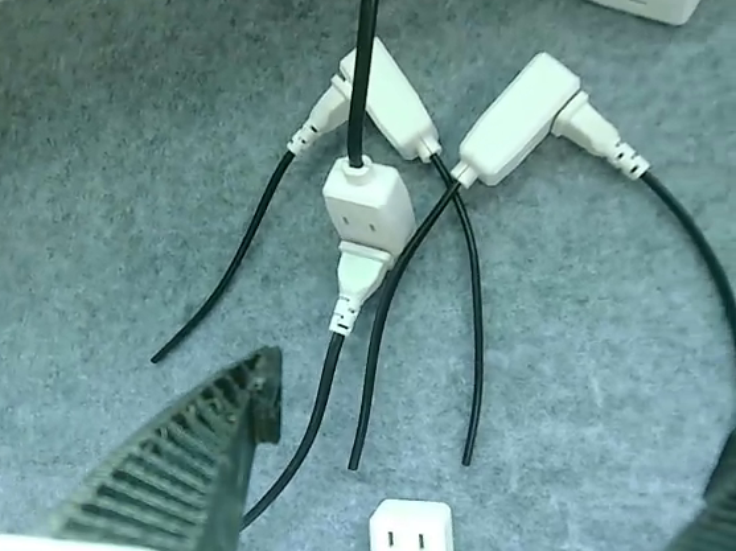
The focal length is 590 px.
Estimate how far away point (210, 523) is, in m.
0.085
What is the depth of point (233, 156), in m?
0.307
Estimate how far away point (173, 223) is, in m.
0.315
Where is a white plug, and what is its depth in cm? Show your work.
Pixel: (411, 534)
Edge pixels: (370, 537), (452, 537)
Size in pixels = 452 - 370 = 82 px
True size ≈ 3.2 cm
Distance = focal length · true size / size in pixels = 590 · 3.2 / 82 = 23.0 cm
